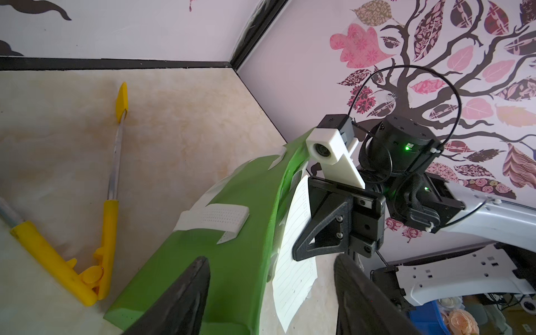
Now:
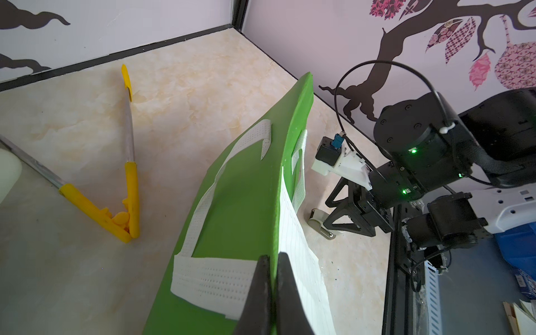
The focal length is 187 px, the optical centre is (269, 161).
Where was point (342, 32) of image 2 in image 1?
[323, 108]
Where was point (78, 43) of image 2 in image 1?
[70, 40]
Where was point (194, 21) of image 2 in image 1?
[198, 51]
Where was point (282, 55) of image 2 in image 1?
[269, 106]
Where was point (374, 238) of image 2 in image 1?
[328, 301]
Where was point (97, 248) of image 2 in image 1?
[43, 313]
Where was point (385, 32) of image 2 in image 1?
[355, 121]
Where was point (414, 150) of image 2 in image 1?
moved
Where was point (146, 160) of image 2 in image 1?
[126, 195]
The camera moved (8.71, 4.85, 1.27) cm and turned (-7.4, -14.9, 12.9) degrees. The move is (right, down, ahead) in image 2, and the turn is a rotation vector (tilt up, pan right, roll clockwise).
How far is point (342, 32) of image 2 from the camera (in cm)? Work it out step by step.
In image 1: (323, 108)
Lens distortion: small, but non-square pixels can throw off triangulation
Depth by eye ≈ 58.6 cm
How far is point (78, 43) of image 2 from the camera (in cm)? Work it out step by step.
In image 1: (70, 40)
Lens distortion: small, but non-square pixels can throw off triangulation
Depth by eye ≈ 37.3 cm
